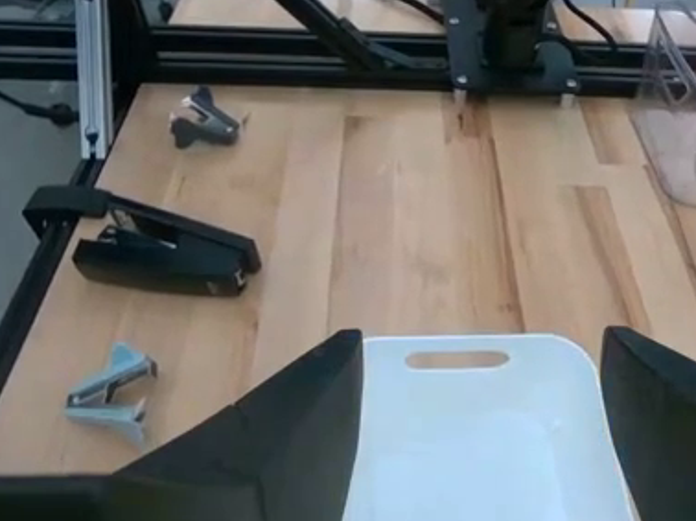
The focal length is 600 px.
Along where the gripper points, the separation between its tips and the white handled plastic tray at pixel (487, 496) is 17.4 cm.
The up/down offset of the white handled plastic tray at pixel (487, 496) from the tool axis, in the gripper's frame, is 19.4 cm down.
